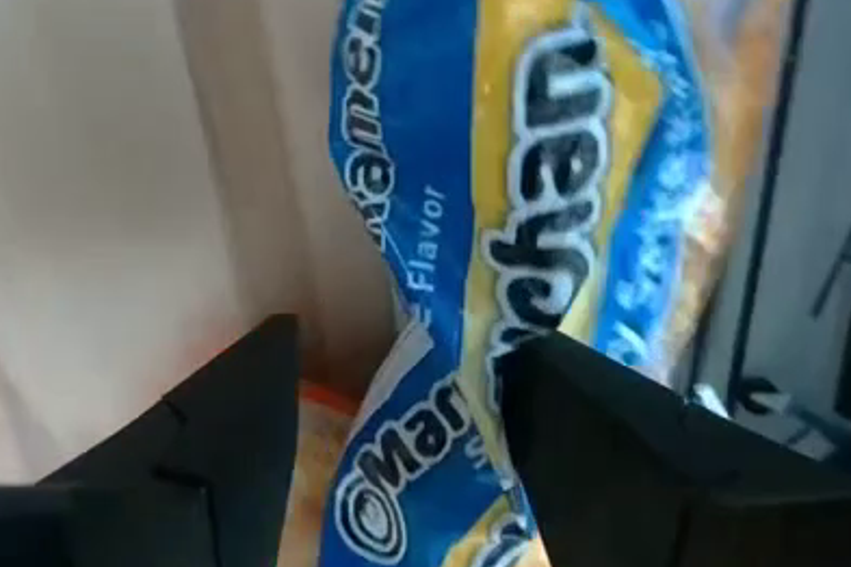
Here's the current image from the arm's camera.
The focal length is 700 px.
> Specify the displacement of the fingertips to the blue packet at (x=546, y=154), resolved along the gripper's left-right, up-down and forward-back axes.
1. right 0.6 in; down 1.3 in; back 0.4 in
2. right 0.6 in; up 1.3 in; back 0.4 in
2.
